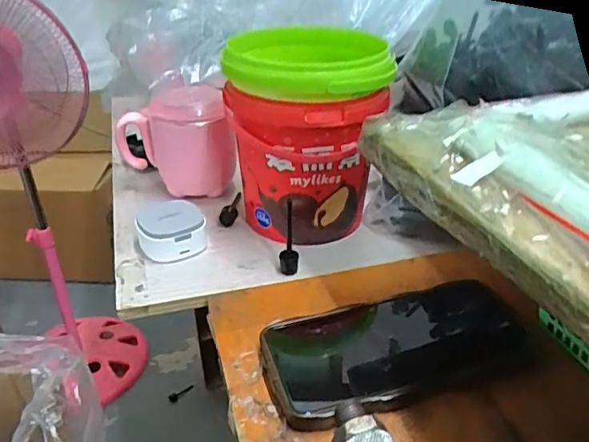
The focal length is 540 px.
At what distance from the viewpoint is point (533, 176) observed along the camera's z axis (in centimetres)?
24.0

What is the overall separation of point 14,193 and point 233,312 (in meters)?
1.171

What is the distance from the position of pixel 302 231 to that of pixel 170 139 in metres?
0.162

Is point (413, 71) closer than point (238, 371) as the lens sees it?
No

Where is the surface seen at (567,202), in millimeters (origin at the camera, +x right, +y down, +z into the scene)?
(111, -8, 220)

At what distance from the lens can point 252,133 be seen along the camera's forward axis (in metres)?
0.413

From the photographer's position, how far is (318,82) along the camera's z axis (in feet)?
1.223

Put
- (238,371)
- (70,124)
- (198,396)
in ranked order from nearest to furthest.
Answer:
(238,371) < (70,124) < (198,396)

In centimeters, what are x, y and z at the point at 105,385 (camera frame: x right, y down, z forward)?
(-42.5, 36.9, 121.8)

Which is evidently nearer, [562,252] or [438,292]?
[562,252]

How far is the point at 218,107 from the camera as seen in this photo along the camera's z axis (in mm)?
484

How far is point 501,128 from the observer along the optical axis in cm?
27.8

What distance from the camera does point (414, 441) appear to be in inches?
11.55

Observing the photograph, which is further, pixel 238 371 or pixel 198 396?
pixel 198 396

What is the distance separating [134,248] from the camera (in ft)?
1.491

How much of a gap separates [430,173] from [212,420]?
1033mm

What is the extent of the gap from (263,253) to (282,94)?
0.435 ft

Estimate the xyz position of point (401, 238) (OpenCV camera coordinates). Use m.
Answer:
(0.093, 0.015, 0.475)

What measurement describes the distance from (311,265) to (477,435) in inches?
7.10

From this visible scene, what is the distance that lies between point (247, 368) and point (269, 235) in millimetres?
148

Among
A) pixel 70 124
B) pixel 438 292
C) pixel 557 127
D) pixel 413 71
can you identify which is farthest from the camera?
pixel 70 124

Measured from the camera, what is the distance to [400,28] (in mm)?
527

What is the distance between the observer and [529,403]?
31.8 centimetres
